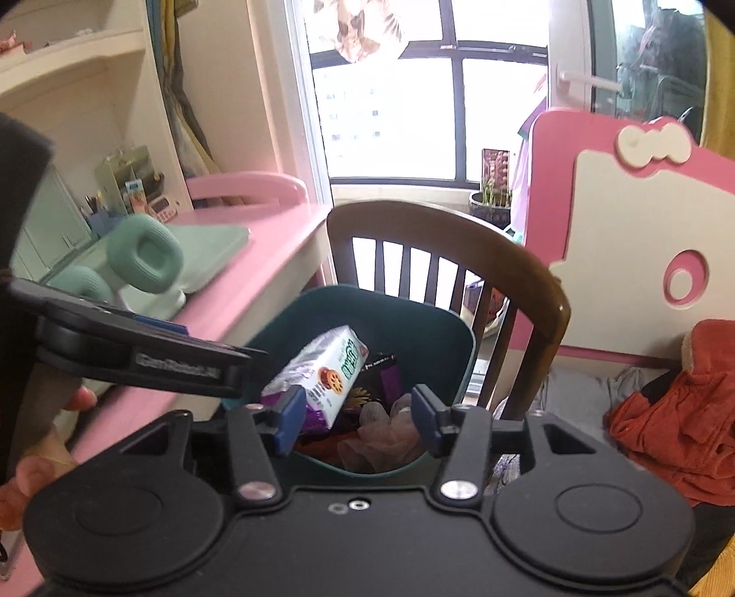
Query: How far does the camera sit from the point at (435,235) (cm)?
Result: Approximately 50.6 centimetres.
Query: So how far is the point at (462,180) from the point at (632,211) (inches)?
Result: Approximately 72.9 inches.
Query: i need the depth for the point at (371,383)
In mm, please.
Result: Approximately 407 millimetres.
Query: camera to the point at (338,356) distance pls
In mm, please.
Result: Approximately 334 millimetres.
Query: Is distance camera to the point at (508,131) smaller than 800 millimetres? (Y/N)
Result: N.
